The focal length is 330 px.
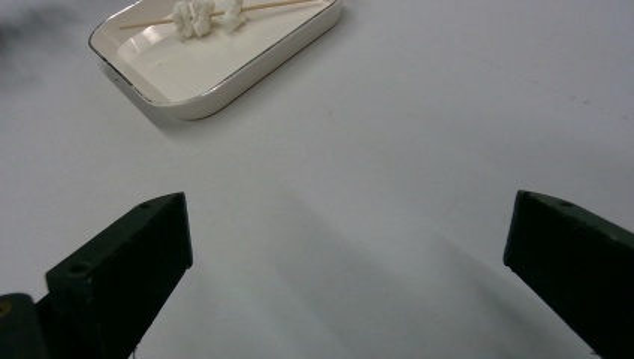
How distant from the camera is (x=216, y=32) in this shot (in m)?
0.24

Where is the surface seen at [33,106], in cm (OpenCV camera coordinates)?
(-20.0, -5.1, 22.9)

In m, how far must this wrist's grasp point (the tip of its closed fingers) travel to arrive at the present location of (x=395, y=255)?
0.03

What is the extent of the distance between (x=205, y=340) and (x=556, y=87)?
18.8 cm

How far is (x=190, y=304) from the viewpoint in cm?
12.4

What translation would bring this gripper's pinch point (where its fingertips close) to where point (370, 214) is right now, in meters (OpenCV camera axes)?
(0.013, 0.008, 0.020)

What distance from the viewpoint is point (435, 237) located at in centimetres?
12.2

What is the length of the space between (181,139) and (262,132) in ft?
0.15

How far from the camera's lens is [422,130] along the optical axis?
152 millimetres

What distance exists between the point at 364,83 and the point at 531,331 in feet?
0.44

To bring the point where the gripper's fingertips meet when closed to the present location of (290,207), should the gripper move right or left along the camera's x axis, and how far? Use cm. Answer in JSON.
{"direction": "left", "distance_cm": 2.0}

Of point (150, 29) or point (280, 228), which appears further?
point (150, 29)

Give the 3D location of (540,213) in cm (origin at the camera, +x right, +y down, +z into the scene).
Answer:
(5.3, 0.8, 7.6)

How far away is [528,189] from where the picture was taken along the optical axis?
0.13 m

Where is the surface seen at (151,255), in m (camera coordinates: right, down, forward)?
(-0.037, 0.017, 0.072)

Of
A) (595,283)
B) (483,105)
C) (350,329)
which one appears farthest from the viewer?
(483,105)

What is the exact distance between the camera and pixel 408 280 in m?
0.12

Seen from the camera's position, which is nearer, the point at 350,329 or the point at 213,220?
the point at 350,329

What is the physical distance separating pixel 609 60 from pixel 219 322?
0.21 meters

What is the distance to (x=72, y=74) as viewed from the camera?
0.25 meters

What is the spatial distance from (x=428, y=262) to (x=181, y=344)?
9.4cm

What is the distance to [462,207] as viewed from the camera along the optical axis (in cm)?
12.7

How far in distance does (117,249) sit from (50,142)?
0.633ft

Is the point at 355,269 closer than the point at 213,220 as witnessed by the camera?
Yes

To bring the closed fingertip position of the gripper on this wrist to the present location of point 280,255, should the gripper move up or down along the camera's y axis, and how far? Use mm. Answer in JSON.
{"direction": "down", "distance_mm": 24}

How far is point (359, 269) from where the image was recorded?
0.12m

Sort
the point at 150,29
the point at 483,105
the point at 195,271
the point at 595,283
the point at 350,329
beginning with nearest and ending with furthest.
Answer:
the point at 595,283
the point at 350,329
the point at 195,271
the point at 483,105
the point at 150,29
